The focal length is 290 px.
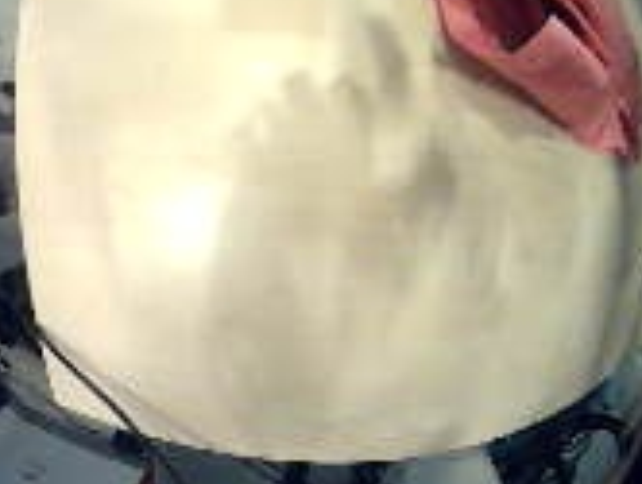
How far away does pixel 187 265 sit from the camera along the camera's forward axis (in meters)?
0.179

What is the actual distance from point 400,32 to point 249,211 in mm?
148

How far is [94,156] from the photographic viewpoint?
150 mm

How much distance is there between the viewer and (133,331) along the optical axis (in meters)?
0.187

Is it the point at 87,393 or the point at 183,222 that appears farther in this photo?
the point at 87,393

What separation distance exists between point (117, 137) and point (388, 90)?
0.178m

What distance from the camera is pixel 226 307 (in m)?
0.190

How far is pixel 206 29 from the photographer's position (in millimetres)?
143

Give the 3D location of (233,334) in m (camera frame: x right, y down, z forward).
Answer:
(-0.057, 0.067, 0.197)

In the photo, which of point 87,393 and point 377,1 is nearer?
point 377,1

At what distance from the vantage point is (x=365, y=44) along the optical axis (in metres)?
0.162

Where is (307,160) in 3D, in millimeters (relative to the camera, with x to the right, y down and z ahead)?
(-6, -48, 174)

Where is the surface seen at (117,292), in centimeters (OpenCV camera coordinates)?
(-14.5, 4.3, 17.8)

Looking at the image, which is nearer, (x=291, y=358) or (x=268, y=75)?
(x=268, y=75)

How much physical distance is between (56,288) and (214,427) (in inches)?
7.26

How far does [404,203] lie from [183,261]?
0.146 m

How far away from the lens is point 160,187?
0.164 meters

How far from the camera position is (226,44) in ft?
0.486

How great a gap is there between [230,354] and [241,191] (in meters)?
0.118

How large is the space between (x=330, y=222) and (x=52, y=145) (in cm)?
21.1

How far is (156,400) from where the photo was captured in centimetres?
20.7
